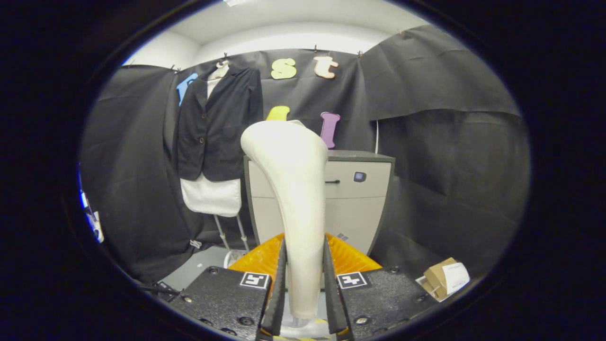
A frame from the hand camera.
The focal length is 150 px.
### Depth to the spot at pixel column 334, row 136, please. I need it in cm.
About 112.5 centimetres from the camera.

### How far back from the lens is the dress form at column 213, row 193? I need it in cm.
I'd say 57.5 centimetres.

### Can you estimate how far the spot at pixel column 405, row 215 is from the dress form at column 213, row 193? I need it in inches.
approx 40.3 inches

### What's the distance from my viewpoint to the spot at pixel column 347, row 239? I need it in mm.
571 millimetres or so.

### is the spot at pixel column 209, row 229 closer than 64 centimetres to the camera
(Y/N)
N.

